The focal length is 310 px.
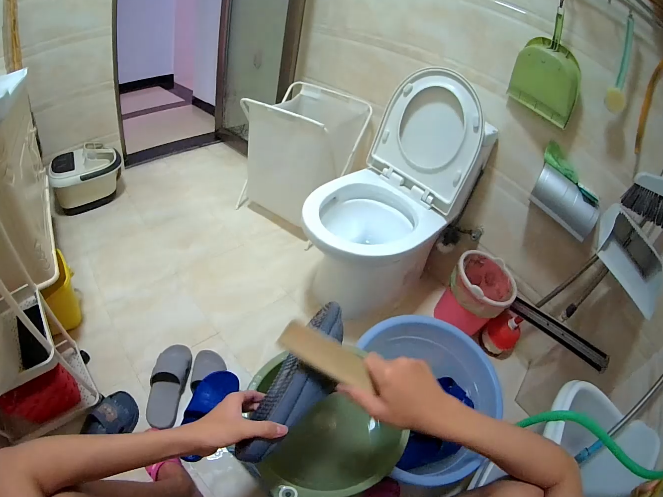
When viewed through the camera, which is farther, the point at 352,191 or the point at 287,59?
the point at 287,59

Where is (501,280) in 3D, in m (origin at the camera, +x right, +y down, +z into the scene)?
(0.700, 0.129, 1.112)

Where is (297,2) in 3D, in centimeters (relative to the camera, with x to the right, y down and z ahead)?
(-9.7, -107.8, 102.1)

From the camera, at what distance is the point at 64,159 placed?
0.923 metres

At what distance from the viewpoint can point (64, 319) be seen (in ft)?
1.990

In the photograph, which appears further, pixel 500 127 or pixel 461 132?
pixel 500 127

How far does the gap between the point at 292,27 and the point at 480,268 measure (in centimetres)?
131.2

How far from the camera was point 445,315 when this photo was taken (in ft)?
3.940

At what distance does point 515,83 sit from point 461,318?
2.965 ft

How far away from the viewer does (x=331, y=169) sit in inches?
44.65

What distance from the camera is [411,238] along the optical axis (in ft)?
2.897

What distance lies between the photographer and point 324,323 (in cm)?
40.3

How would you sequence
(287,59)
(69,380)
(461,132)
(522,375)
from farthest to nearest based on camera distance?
(287,59)
(522,375)
(461,132)
(69,380)

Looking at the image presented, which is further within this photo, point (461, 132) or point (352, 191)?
point (352, 191)

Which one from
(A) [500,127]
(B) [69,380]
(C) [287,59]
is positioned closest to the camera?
(B) [69,380]

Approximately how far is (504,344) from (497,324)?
3.54 inches

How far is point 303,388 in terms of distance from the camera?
35.0 centimetres

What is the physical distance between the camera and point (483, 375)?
79.1cm

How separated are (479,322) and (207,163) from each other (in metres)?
1.540

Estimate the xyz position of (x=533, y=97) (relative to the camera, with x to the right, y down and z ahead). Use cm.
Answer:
(67.5, -46.8, 73.9)

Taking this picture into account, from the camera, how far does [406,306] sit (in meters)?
1.216

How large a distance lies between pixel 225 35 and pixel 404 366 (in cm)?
183.9

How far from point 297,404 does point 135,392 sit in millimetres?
622
